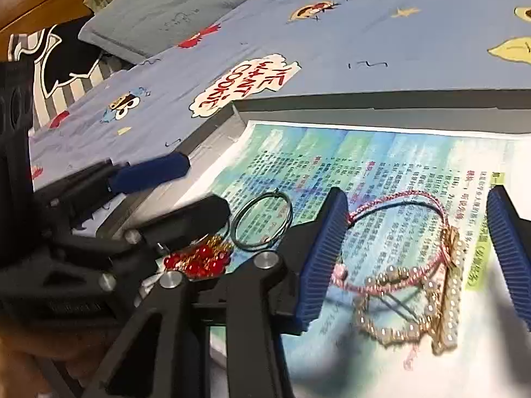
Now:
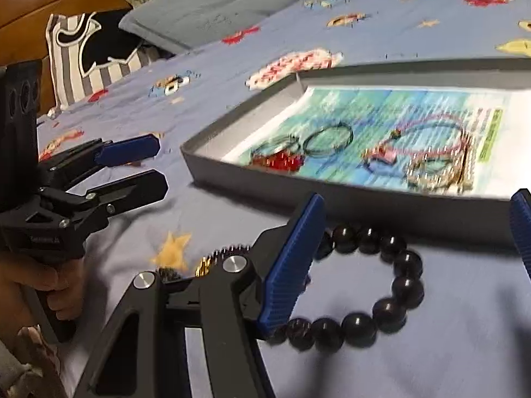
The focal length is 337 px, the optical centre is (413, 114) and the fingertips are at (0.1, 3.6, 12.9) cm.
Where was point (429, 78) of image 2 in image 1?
[397, 116]
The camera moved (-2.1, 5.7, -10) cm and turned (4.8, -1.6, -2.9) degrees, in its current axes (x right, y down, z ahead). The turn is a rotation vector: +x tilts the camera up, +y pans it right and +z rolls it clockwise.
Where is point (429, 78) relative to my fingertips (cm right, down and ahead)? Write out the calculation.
Same point in image 1: (397, 116)
Lens distortion: small
Without the rotation = (397, 116) rotated by (-4.8, 1.6, 2.9) degrees = (406, 144)
Parallax in y = 144 - 78 = 66 px
Pixels from centre = 144 - 114 = 30 px
Depth = (focal length * move down - pixels from centre * move ahead) / parallax = (337 * 5.7 - 30 * (-10)) / 66 = (1920.9 - (-300)) / 66 = 2220.9 / 66 = 33.6 cm
Right of the camera = (x - centre x) * depth / focal length = (429 - 413) * 33.6 / 337 = 1.6 cm
Down from the camera = (y - centre y) * depth / focal length = (78 - 114) * 33.6 / 337 = -3.6 cm
Offset = (right, down, depth) - fingertips = (1.6, -3.6, 33.6) - (0.1, 3.6, 12.9) = (1.5, -7.2, 20.7) cm
Would closing now pinch that exact spot? no
